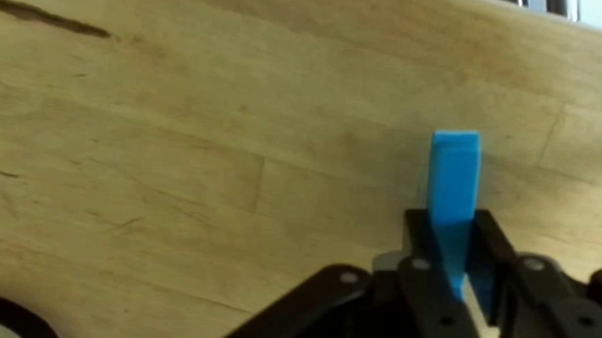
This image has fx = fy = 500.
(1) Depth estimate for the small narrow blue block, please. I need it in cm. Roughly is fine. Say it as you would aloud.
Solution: Fifteen centimetres
